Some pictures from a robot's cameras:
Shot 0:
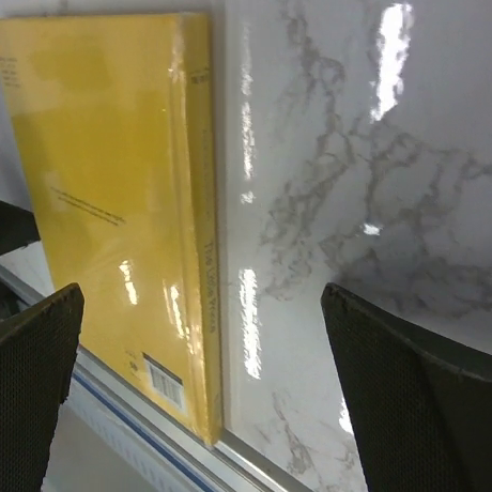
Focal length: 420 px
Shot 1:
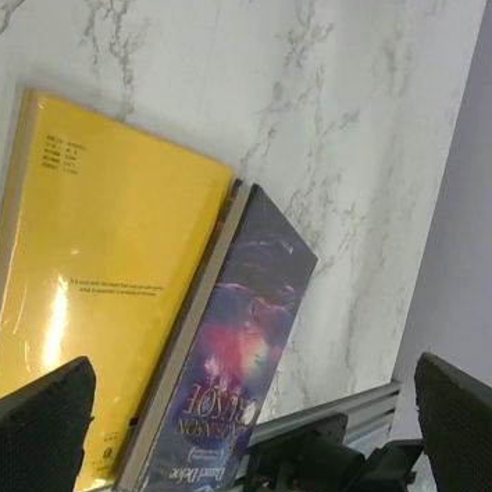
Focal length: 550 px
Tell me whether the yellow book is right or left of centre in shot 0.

left

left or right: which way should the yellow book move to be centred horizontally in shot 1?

right

